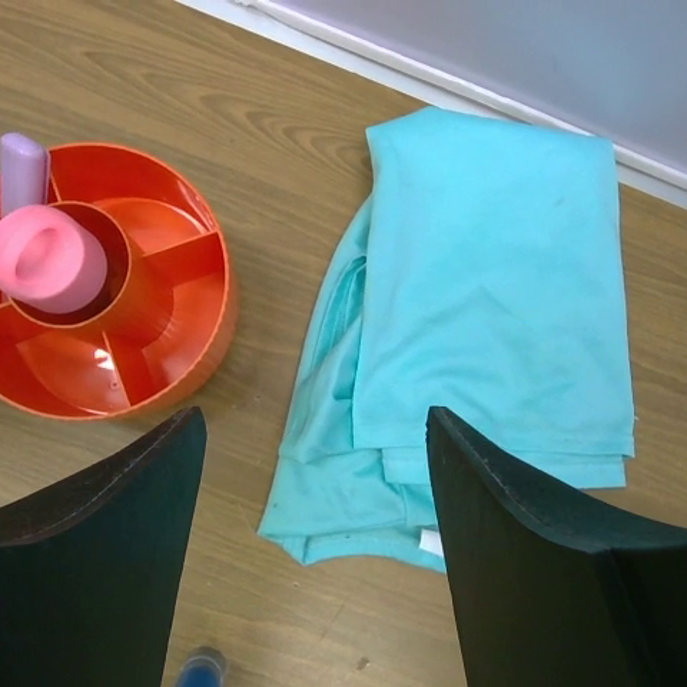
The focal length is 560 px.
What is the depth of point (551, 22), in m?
0.36
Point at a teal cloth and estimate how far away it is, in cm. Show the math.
Pixel: (490, 274)
Opposite edges: (311, 317), (634, 395)
Size in the image = √((634 - 311)² + (395 - 317)²) = 332 px
True size ≈ 22.9 cm
Depth = focal length × true size / size in the image = 560 × 22.9 / 332 = 38.6 cm
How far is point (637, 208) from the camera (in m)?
0.42
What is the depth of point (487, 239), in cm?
38.6
